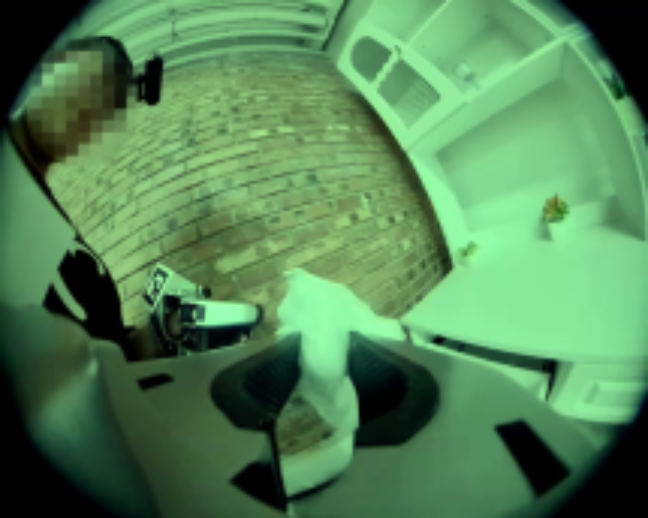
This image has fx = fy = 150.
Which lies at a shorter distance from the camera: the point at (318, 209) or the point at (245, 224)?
point at (245, 224)

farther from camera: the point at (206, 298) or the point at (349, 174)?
point at (349, 174)

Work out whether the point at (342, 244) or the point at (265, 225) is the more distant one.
point at (342, 244)

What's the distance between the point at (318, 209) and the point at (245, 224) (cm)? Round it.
23

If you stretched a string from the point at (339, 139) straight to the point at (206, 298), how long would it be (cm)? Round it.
71

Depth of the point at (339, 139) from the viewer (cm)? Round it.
55

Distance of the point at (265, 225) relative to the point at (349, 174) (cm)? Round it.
37

